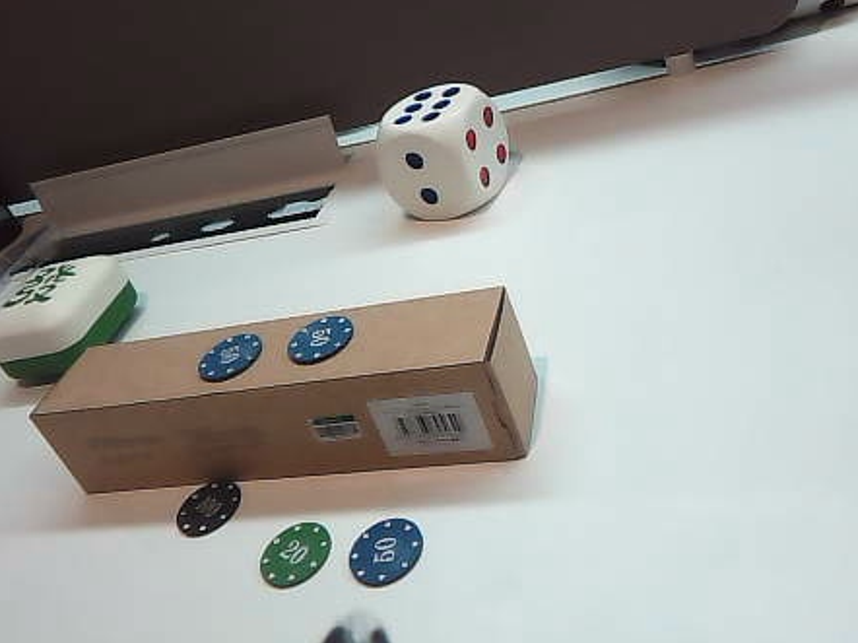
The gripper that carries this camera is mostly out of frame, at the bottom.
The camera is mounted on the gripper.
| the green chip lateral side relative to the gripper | Left |
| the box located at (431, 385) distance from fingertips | 351 mm |
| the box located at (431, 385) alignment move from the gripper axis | Left by 1 mm, down by 194 mm |
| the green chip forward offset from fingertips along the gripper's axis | 257 mm |
